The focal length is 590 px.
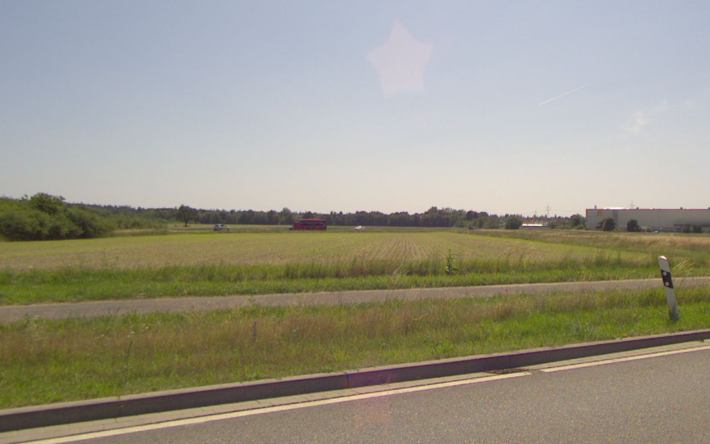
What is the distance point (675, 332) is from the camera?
314 inches

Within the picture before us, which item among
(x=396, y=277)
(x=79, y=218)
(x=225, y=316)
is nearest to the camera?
(x=225, y=316)

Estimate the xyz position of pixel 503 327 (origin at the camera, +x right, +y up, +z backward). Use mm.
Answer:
(2086, -1418, -8179)

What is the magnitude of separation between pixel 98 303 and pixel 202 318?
304 cm

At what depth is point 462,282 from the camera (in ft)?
49.0

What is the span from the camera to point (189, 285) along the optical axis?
1290cm

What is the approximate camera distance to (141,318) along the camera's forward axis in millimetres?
9380

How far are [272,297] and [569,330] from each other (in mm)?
6292

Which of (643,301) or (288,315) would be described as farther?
(643,301)

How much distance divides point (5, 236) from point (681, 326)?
66494 millimetres

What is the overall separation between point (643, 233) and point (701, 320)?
43731mm

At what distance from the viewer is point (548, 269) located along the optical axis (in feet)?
56.3

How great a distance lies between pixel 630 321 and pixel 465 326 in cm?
269

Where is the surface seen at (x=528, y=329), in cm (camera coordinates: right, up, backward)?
(247, -146, -824)

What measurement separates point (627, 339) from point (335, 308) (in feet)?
16.1

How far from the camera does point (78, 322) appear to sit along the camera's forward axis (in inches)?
353

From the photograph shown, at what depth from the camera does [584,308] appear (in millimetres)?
9912

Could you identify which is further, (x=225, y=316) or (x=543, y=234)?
(x=543, y=234)

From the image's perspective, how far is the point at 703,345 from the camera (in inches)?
289

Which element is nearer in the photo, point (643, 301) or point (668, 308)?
point (668, 308)

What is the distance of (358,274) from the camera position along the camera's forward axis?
1536 centimetres

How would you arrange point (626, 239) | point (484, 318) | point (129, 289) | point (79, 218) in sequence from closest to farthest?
point (484, 318) → point (129, 289) → point (626, 239) → point (79, 218)

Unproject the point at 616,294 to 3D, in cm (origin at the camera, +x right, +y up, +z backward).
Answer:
(470, -126, -1031)
